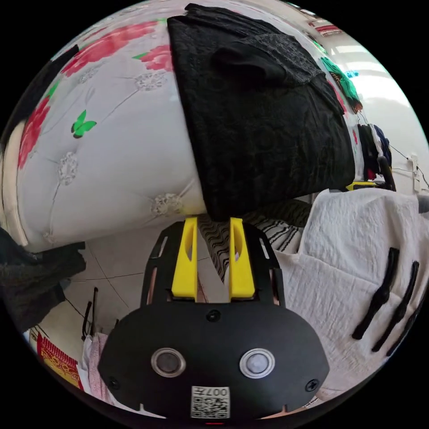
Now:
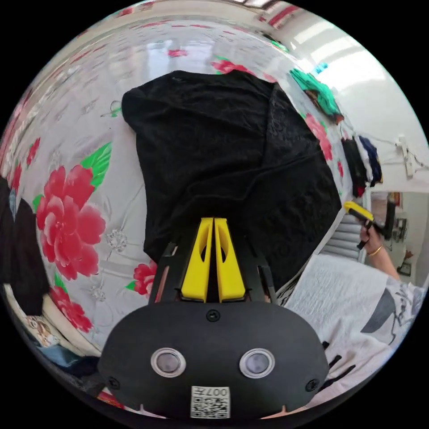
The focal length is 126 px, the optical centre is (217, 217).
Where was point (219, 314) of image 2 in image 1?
on the gripper
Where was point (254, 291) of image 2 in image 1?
on the gripper
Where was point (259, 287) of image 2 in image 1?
on the gripper
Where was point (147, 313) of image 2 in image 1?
on the gripper
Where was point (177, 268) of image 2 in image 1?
on the gripper
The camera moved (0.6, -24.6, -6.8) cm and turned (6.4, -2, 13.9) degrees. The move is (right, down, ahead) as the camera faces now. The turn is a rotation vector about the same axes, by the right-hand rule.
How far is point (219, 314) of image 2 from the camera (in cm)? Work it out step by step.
In image 1: it moves with the camera, so can't triangulate
Depth by eye: about 4.6 cm
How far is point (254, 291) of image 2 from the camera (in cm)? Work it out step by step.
In image 1: it moves with the camera, so can't triangulate
Depth by eye: about 6.0 cm
